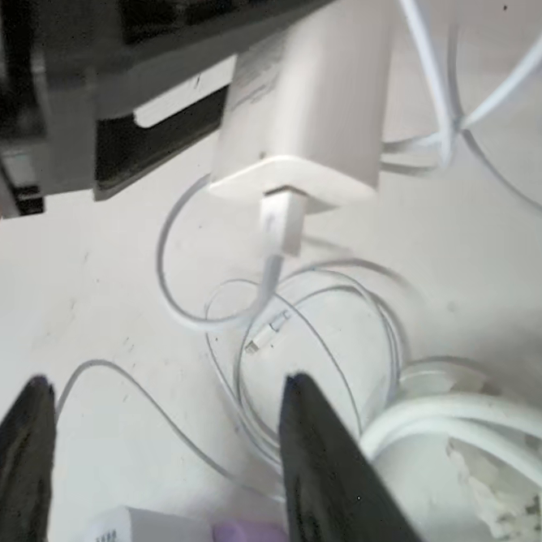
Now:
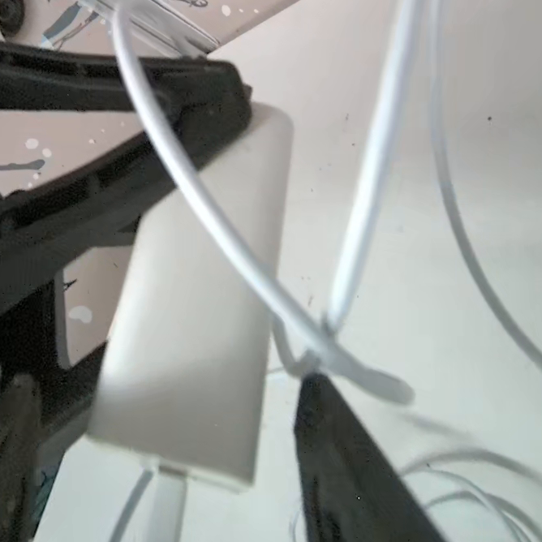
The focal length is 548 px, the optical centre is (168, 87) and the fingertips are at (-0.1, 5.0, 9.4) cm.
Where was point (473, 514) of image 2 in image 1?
[343, 298]
